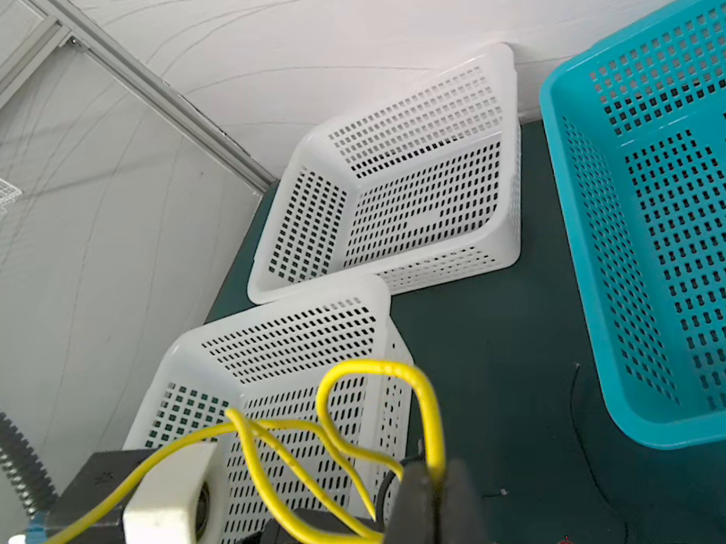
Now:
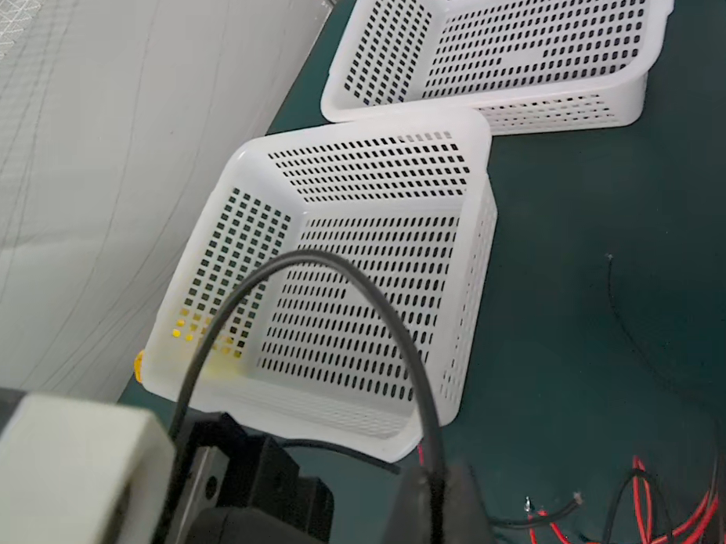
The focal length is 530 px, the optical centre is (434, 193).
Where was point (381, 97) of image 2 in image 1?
[305, 273]
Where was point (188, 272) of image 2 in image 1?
hidden
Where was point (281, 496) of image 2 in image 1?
moved
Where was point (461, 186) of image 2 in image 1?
[370, 345]
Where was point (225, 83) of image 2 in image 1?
[163, 280]
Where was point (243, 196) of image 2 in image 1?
[179, 389]
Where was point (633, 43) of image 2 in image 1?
[496, 199]
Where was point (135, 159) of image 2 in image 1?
[74, 369]
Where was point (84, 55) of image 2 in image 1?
[23, 279]
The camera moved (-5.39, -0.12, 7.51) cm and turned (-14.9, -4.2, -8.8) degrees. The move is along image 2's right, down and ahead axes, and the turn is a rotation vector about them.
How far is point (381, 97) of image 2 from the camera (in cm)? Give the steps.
Match in image 1: (305, 273)
Lens distortion: small
Without the rotation = (305, 273) rotated by (14.9, 4.2, 8.8) degrees = (346, 117)
Parallax in x = 346 - 381 = -35 px
Pixels from centre = 346 - 434 = -88 px
Depth = (focal length * move right - pixels from centre * move ahead) / parallax = (530 * (-5.39) - (-88) * 7.51) / (-35) = (-2856.7 - (-660.88)) / (-35) = -2195.82 / (-35) = 62.7 cm
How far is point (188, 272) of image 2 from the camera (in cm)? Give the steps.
Match in image 1: hidden, so can't triangulate
Estimated depth ≈ 55.9 cm
